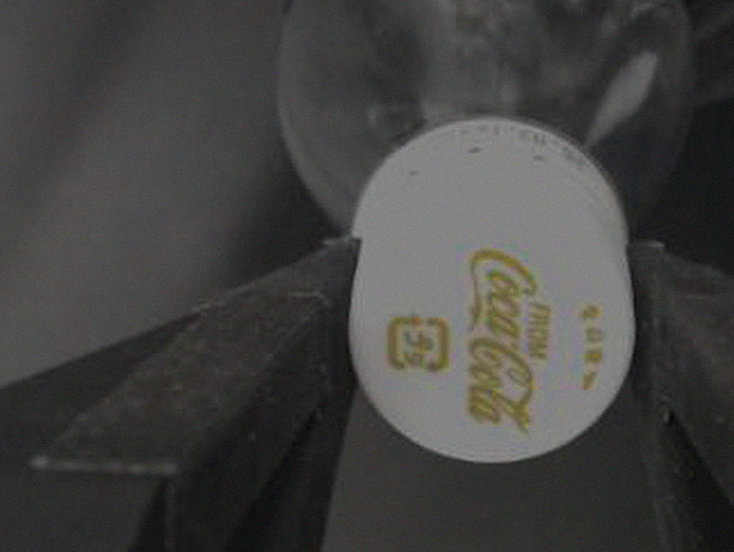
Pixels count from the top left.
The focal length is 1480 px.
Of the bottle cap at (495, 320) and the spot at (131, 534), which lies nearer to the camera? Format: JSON {"estimate": "spot at (131, 534)"}
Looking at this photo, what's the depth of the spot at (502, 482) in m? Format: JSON {"estimate_m": 0.396}
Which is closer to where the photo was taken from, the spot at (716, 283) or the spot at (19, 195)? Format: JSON {"estimate": "spot at (716, 283)"}
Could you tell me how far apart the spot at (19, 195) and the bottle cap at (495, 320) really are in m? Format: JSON {"estimate_m": 0.249}
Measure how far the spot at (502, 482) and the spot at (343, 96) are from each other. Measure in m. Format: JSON {"estimate_m": 0.210}
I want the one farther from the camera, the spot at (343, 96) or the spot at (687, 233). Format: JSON {"estimate": "spot at (687, 233)"}
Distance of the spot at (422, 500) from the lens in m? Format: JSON {"estimate_m": 0.402}
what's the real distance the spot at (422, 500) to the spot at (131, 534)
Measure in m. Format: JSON {"estimate_m": 0.322}
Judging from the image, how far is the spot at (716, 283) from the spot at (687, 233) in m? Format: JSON {"estimate_m": 0.232}
